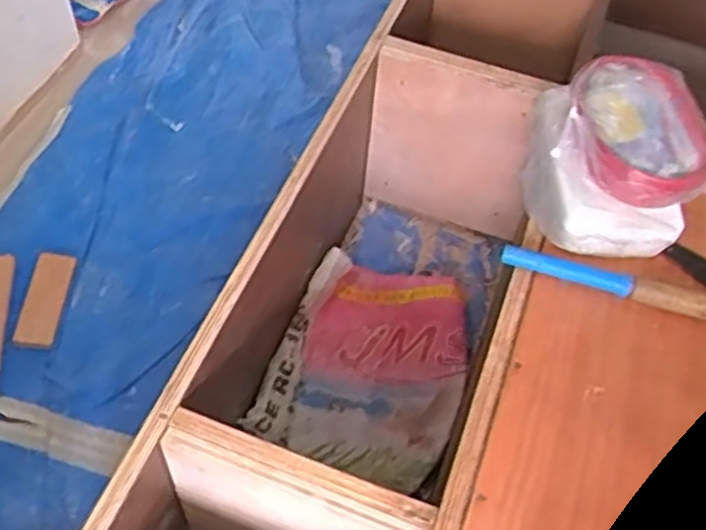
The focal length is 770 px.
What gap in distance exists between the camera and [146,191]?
49.37 inches

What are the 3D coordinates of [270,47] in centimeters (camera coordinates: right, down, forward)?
(-15.4, -40.4, 143.2)

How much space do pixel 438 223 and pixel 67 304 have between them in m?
0.565

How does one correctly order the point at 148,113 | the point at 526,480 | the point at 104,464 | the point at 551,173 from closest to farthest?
the point at 526,480 → the point at 551,173 → the point at 104,464 → the point at 148,113

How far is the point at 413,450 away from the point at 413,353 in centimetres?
14.5

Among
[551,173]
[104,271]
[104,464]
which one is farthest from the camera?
[104,271]

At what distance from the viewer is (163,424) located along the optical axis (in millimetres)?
721

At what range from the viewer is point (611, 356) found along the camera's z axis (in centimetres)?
74.7

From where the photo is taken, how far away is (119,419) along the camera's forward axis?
1030mm

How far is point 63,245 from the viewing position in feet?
3.874

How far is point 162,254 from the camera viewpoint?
3.885ft

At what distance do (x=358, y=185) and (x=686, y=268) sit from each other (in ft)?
1.743

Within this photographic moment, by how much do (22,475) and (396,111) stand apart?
68.8cm

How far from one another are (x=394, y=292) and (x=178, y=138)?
1.619 feet

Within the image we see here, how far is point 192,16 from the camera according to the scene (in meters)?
1.575

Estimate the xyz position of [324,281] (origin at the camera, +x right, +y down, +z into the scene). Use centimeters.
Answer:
(-3.9, 2.2, 106.9)

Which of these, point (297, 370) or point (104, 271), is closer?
point (297, 370)

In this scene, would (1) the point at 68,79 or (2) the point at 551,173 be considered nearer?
(2) the point at 551,173

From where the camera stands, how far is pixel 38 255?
115.7 centimetres

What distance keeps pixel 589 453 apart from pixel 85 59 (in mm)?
1180

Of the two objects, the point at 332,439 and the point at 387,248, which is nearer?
the point at 332,439

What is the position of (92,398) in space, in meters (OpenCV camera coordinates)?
(-0.351, 0.180, 1.046)

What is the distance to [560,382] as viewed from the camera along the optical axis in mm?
738
